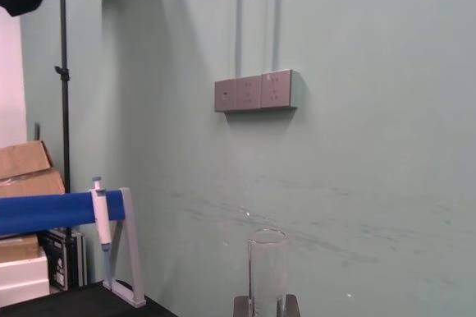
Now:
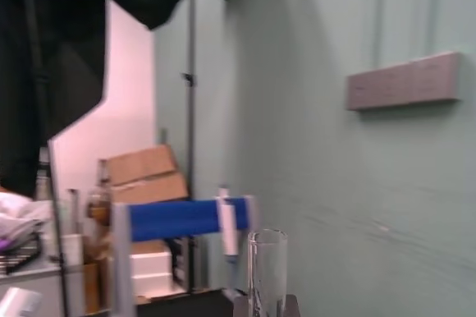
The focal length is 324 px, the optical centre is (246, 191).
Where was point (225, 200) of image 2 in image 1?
[97, 192]
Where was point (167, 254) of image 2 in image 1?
[44, 260]
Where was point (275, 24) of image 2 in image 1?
[153, 27]
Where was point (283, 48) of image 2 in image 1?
[161, 50]
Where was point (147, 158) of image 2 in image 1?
[16, 155]
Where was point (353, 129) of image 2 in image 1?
[222, 128]
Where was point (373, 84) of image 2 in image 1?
[234, 90]
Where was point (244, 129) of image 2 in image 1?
[126, 126]
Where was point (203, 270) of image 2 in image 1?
[88, 273]
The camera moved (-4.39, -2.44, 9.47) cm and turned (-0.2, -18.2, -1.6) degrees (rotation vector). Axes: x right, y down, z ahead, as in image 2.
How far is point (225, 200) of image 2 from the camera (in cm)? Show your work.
In image 1: (97, 192)
Lens distortion: small
Corrected for the turn = (97, 192) rotated by (0.2, 18.2, 1.6) degrees = (209, 188)
Shift in x = 209 − 225 = -16 px
Pixels from centre = 209 − 246 = -37 px
Depth = (focal length × move right − pixels from centre × move ahead) / shift = (324 × (-4.39) − (-37) × 9.47) / (-16) = (-1422.36 − (-350.39)) / (-16) = -1071.97 / (-16) = 67.0 cm
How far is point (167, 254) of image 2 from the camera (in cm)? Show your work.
In image 1: (44, 260)
Lens distortion: small
Corrected for the turn = (44, 260) rotated by (0.2, 18.2, 1.6) degrees = (165, 247)
Shift in y = 247 − 254 = -7 px, too small to triangulate
Depth ≈ 175.5 cm
